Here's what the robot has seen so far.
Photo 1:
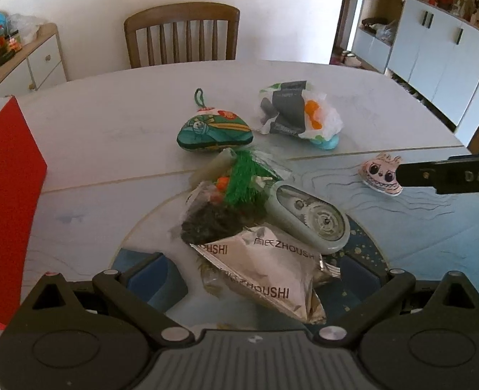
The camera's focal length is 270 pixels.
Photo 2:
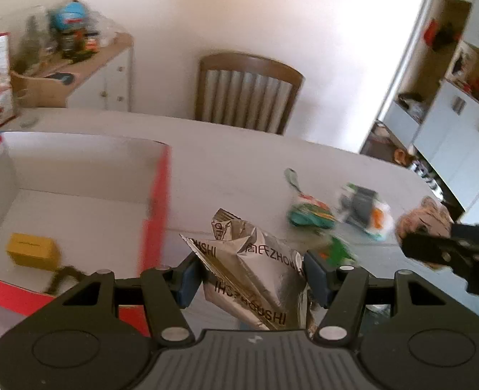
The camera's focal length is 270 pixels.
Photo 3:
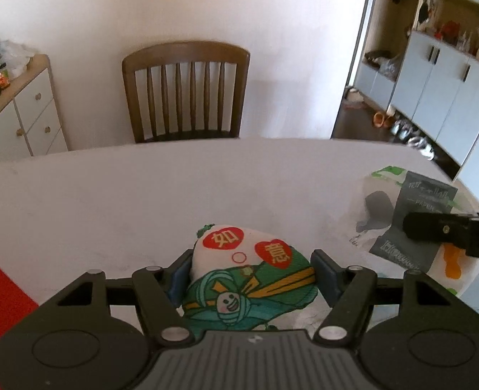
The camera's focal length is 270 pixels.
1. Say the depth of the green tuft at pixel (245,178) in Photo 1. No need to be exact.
The green tuft at pixel (245,178) in Photo 1 sits about 22 centimetres away.
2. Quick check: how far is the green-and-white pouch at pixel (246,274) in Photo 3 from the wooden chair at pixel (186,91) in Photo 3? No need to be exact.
Somewhere around 92 centimetres.
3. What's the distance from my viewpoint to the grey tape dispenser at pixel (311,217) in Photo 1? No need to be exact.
The grey tape dispenser at pixel (311,217) in Photo 1 sits about 21 centimetres away.
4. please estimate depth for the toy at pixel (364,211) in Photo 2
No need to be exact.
About 39 centimetres.
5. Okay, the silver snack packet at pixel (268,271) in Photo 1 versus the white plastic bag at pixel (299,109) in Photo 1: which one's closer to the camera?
The silver snack packet is closest.
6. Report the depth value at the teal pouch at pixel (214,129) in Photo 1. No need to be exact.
27 centimetres from the camera.
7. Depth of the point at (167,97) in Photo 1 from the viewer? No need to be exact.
Close to 37 centimetres.
